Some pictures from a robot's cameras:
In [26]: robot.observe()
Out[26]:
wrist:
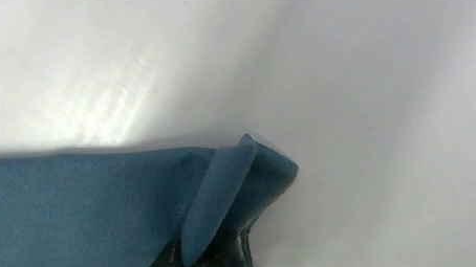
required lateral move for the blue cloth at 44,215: left
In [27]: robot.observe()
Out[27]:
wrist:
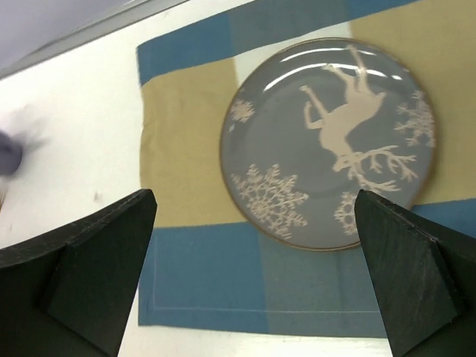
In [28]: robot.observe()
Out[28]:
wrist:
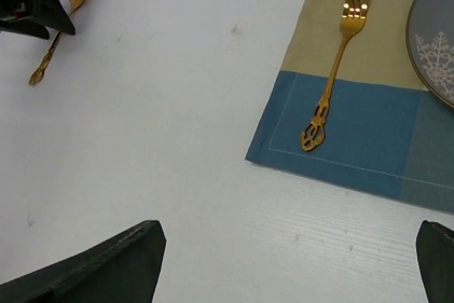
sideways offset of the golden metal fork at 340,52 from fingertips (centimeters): right by 5
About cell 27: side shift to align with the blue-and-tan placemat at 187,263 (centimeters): left by 7
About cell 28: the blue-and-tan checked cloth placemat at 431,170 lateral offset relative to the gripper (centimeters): right by 13
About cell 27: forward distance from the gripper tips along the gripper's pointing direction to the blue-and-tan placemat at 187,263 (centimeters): 7
